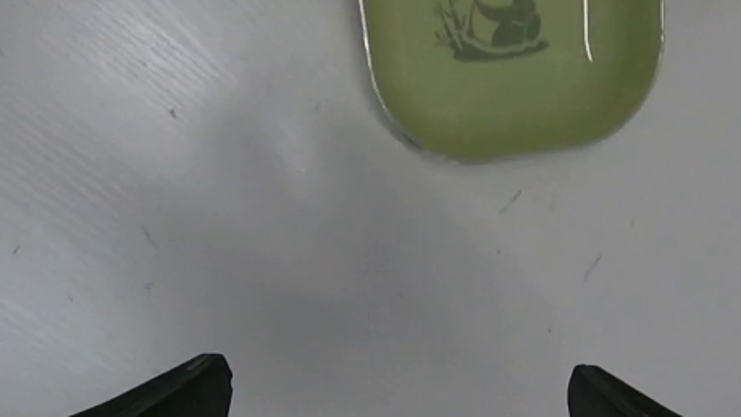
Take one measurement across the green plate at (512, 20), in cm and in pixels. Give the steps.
True span ≈ 13.9 cm
Edge pixels: (365, 34), (661, 34)
Apparent span = 661 − 365 = 296 px
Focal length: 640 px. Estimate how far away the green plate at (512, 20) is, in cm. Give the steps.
Depth = focal length × true span ÷ apparent span = 640 × 13.9 ÷ 296 = 30.1 cm
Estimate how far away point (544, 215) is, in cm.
34.2
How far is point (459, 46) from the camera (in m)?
0.30
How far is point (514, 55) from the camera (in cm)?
31.2
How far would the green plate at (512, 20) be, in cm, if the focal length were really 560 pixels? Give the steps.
Depth = focal length × true span ÷ apparent span = 560 × 13.9 ÷ 296 = 26.3 cm
